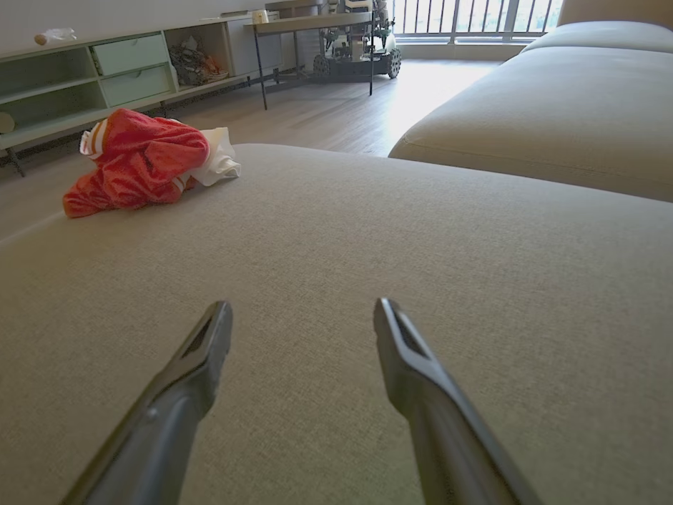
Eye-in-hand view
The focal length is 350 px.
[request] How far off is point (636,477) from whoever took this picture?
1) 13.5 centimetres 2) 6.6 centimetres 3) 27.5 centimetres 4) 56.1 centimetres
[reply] 1
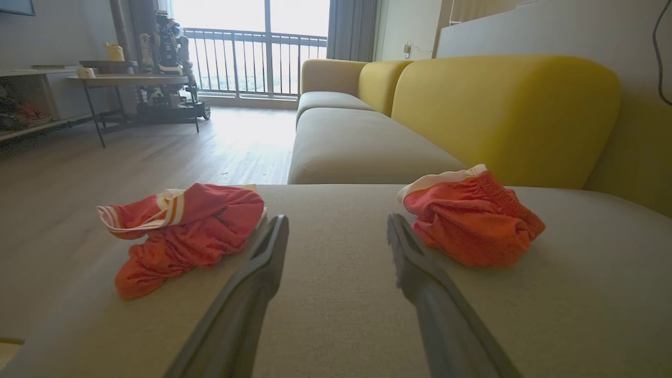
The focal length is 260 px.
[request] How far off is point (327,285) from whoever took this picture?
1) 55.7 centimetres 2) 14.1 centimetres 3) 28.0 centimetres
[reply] 3
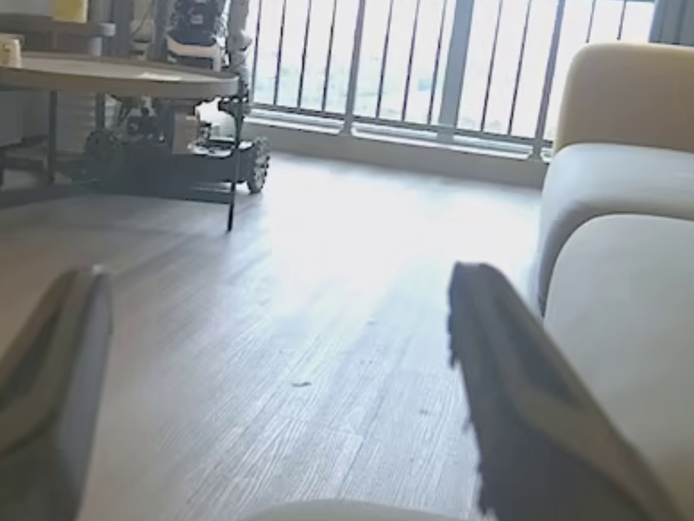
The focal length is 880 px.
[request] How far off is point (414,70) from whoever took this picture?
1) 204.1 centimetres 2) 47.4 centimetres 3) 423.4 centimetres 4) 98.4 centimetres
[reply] 3
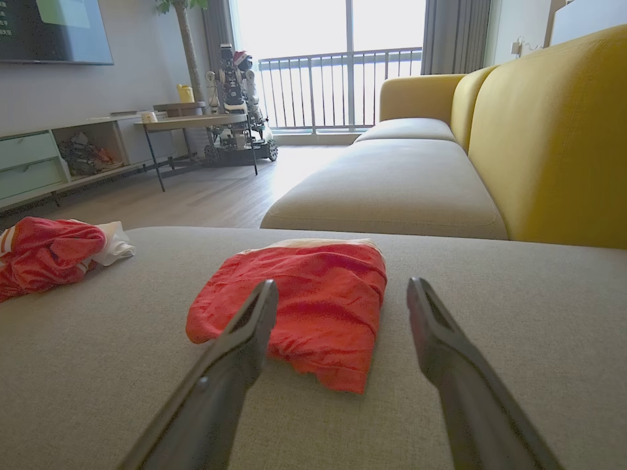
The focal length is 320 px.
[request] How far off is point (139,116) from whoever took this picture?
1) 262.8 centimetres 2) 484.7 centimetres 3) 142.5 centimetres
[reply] 1
